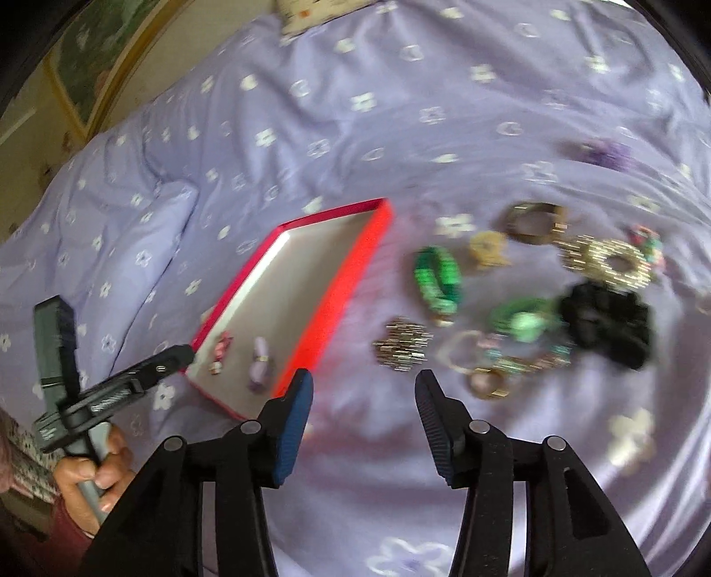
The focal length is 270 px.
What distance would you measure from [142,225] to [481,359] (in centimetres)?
85.0

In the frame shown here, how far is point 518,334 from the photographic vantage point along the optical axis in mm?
162

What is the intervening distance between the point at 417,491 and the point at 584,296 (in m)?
0.158

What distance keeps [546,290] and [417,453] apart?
15.8 cm

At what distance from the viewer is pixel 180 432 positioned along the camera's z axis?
22.6cm

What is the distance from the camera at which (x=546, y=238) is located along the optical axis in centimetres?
20.3

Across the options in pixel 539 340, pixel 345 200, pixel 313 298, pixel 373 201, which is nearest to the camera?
pixel 539 340

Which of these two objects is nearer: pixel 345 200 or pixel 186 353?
pixel 186 353

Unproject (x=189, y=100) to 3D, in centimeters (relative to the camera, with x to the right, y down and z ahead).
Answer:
(-46.1, -54.9, 46.9)

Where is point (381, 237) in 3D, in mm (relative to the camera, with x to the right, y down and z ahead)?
(25, -79, 316)

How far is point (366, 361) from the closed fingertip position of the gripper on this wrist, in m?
0.087

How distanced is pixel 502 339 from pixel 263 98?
0.643 m

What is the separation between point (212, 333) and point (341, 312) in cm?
21.1

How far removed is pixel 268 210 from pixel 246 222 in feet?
0.198

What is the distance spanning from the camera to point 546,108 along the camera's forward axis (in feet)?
1.000

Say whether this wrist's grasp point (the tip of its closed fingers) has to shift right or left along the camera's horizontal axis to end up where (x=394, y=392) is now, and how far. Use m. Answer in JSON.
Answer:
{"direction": "right", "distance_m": 0.023}

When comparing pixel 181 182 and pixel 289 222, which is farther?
pixel 181 182

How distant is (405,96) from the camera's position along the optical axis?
414 millimetres

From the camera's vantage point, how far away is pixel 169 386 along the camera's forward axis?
30.1 cm

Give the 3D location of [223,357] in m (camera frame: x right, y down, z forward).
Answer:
(-0.173, 0.067, 0.310)

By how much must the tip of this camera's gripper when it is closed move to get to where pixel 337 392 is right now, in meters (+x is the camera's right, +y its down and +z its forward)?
(-0.020, 0.032, 0.077)

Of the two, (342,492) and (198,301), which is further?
(198,301)

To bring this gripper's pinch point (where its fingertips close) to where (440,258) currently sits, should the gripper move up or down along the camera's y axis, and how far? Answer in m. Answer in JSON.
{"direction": "up", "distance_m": 0.079}

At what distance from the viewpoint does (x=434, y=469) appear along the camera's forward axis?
0.424 feet

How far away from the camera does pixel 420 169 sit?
0.359 m

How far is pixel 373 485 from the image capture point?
0.131 meters

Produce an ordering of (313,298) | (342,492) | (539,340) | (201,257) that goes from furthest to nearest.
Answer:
(201,257)
(313,298)
(539,340)
(342,492)
